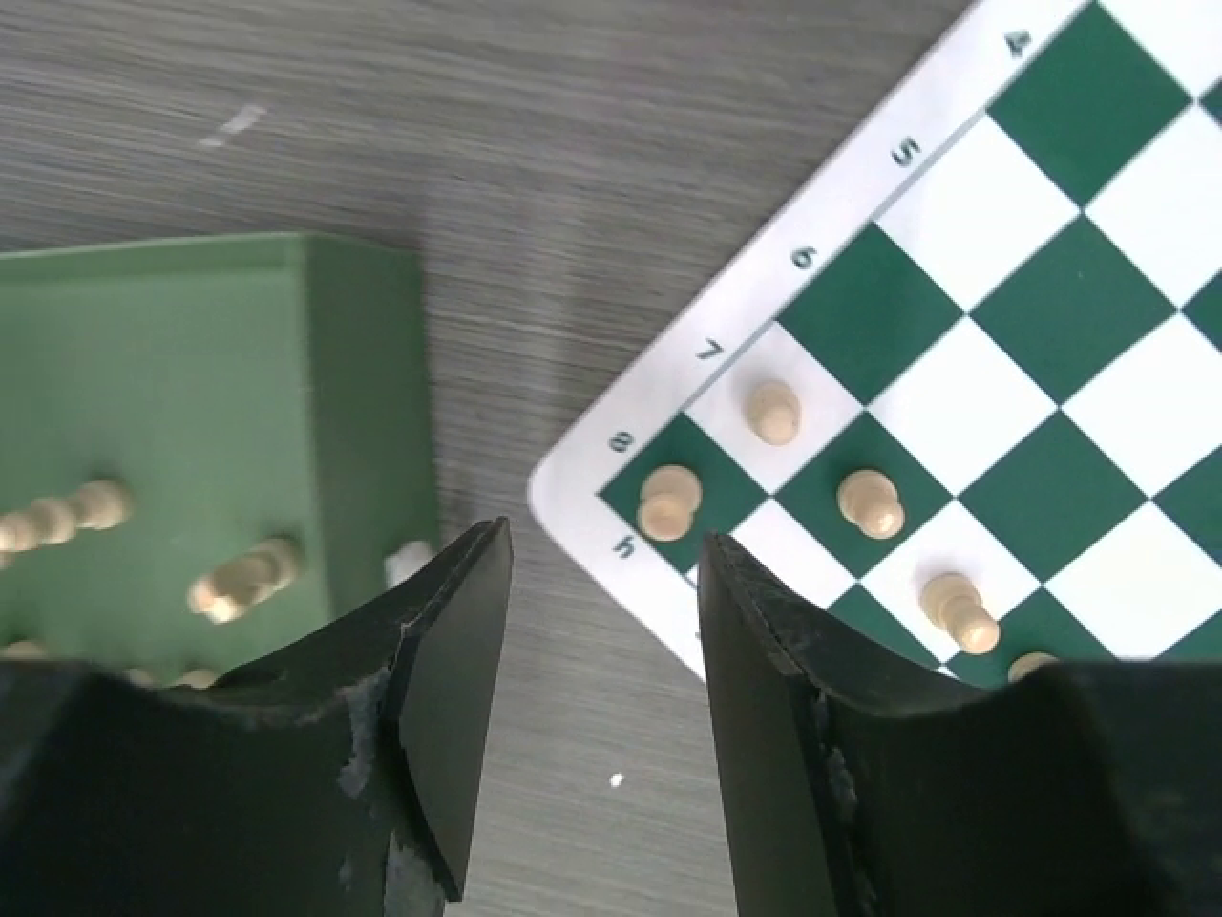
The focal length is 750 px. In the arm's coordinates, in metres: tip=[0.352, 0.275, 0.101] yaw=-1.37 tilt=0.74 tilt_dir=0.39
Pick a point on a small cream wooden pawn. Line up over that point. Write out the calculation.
Small cream wooden pawn: at (673, 491)
Spot straight below the gripper: (644, 486)
Error right in the picture ≈ 0.008 m
Error up in the picture ≈ 0.000 m
Picture right, in the arm's axes = (cos(yaw), sin(yaw)) = (cos(-1.37), sin(-1.37)) = (0.199, -0.980)
Picture up, in the arm's axes = (-sin(yaw), cos(yaw)) = (0.980, 0.199)
Move = error right × picture right + error up × picture up = 0.008 × (0.199, -0.980) + 0.000 × (0.980, 0.199) = (0.002, -0.008) m
Goal = tip + move = (0.352, 0.275) + (0.002, -0.008) = (0.354, 0.267) m
Distance to move = √(0.002² + (-0.008)²) = 0.008 m
Already lined up (within 0.02 m)? 0.008 < 0.02, so yes
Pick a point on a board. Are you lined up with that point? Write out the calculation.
Board: at (982, 297)
Spot straight below the gripper: (644, 486)
Error right in the picture ≈ 0.090 m
Error up in the picture ≈ 0.053 m
Picture right, in the arm's axes = (cos(yaw), sin(yaw)) = (cos(-1.37), sin(-1.37)) = (0.199, -0.980)
Picture up, in the arm's axes = (-sin(yaw), cos(yaw)) = (0.980, 0.199)
Move = error right × picture right + error up × picture up = 0.090 × (0.199, -0.980) + 0.053 × (0.980, 0.199) = (0.070, -0.078) m
Goal = tip + move = (0.352, 0.275) + (0.070, -0.078) = (0.422, 0.197) m
Distance to move = √(0.070² + (-0.078)²) = 0.105 m
Lined up (within 0.02 m)? 0.105 ≥ 0.02, so no
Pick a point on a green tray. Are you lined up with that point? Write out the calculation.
Green tray: at (239, 377)
Spot straight below the gripper: (644, 486)
Error right in the picture ≈ -0.132 m
Error up in the picture ≈ 0.030 m
Picture right, in the arm's axes = (cos(yaw), sin(yaw)) = (cos(-1.37), sin(-1.37)) = (0.199, -0.980)
Picture up, in the arm's axes = (-sin(yaw), cos(yaw)) = (0.980, 0.199)
Move = error right × picture right + error up × picture up = -0.132 × (0.199, -0.980) + 0.030 × (0.980, 0.199) = (0.003, 0.135) m
Goal = tip + move = (0.352, 0.275) + (0.003, 0.135) = (0.355, 0.410) m
Distance to move = √(0.003² + 0.135²) = 0.135 m
Lined up (within 0.02 m)? 0.135 ≥ 0.02, so no
